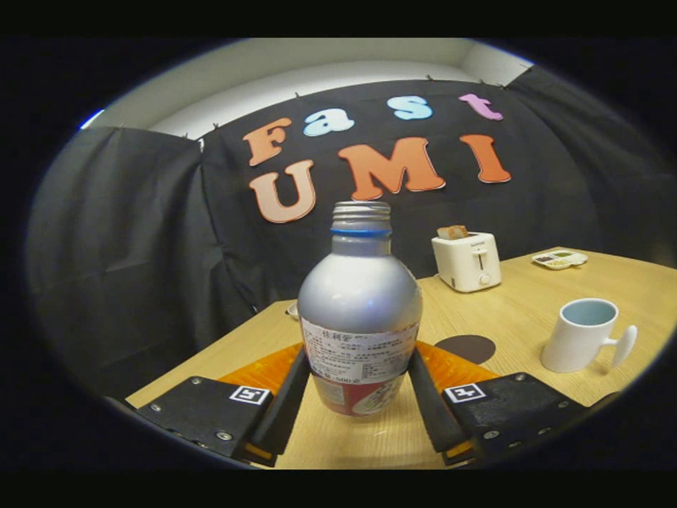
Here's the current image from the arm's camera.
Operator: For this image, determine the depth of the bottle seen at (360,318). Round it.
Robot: 9cm
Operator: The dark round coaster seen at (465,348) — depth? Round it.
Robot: 30cm
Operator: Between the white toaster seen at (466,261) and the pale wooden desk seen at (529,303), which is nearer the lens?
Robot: the pale wooden desk
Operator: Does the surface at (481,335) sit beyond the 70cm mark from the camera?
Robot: no
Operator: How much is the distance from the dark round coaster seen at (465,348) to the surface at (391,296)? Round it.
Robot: 31cm
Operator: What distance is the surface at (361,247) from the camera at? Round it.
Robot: 10cm
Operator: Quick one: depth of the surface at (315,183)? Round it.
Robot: 90cm
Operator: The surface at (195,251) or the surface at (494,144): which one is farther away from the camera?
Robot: the surface at (195,251)
